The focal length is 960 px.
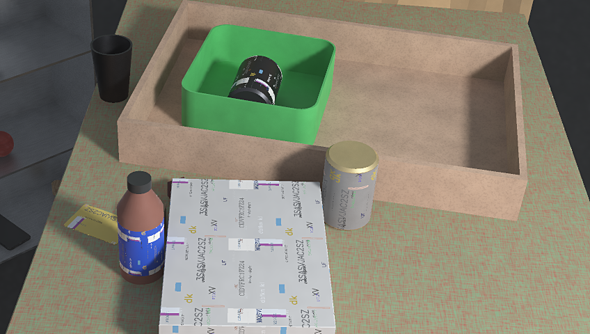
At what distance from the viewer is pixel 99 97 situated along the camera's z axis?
62.64 inches

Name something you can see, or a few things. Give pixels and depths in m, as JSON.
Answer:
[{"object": "bottle", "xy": [140, 231], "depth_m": 1.194}, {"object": "can", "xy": [348, 184], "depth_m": 1.309}, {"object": "cup", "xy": [112, 66], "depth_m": 1.531}, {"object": "box", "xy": [245, 259], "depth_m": 1.219}]

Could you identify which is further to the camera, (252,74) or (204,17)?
(204,17)

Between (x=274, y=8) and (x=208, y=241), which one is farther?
(x=274, y=8)

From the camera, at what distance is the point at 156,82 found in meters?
1.570

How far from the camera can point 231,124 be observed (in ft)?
4.926

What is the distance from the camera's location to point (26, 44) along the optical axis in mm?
2462

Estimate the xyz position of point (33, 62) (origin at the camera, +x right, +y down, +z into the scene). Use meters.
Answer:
(-0.651, -0.259, 2.391)

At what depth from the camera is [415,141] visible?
5.076 ft

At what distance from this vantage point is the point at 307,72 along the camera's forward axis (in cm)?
168.4

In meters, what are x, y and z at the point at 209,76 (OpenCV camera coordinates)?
(-0.147, -0.155, 1.656)

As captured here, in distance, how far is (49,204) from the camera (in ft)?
9.232

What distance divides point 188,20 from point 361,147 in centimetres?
54.7

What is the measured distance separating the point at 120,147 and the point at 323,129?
1.087ft

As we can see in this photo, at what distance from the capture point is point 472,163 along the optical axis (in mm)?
1509

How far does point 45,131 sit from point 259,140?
4.565ft

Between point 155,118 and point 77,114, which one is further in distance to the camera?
point 77,114

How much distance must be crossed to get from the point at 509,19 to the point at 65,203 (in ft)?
3.277
